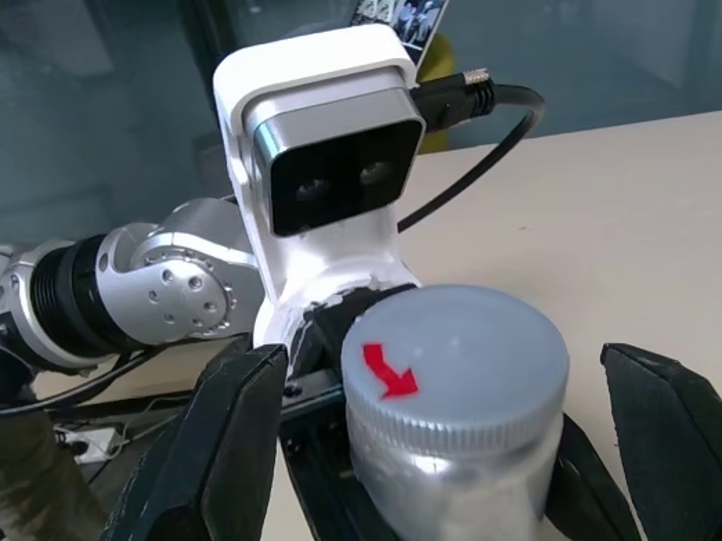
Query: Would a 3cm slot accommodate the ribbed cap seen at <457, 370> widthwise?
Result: nope
